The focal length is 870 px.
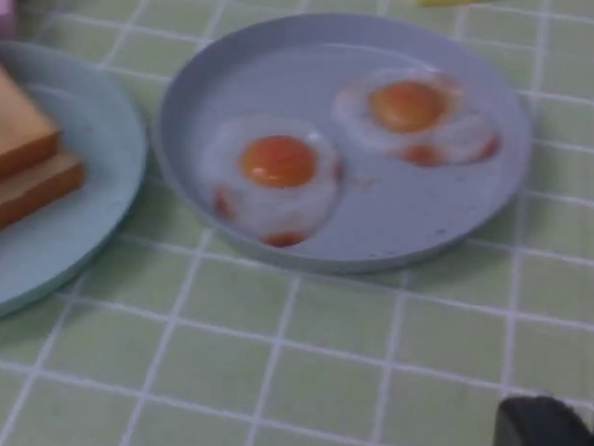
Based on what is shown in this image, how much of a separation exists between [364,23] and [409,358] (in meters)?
0.218

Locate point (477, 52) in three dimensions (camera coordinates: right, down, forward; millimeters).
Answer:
(105, -99, 524)

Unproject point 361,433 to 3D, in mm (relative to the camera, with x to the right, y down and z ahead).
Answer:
(25, 84, 348)

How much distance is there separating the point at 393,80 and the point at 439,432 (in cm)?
21.4

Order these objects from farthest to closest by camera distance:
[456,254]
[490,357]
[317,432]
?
[456,254], [490,357], [317,432]

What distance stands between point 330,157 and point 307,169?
0.016 meters

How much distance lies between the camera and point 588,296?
403 mm

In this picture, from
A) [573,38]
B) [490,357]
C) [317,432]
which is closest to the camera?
[317,432]

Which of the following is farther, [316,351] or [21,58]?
[21,58]

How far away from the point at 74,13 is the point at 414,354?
30.6cm

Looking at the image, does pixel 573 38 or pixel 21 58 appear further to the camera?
pixel 573 38

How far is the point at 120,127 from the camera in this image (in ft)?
1.470

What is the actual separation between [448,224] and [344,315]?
7.5 centimetres

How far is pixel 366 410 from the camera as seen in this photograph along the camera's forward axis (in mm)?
355

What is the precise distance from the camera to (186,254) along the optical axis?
1.335 feet

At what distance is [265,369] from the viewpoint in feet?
1.201

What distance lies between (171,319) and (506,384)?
0.474 ft

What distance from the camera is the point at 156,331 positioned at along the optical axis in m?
0.376

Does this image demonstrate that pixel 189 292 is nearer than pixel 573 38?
Yes

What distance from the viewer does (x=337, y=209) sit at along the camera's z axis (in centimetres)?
42.8

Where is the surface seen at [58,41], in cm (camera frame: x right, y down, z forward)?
(-14.1, -10.8, 51.3)

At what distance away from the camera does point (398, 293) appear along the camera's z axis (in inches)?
15.67

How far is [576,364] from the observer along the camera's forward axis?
377 mm
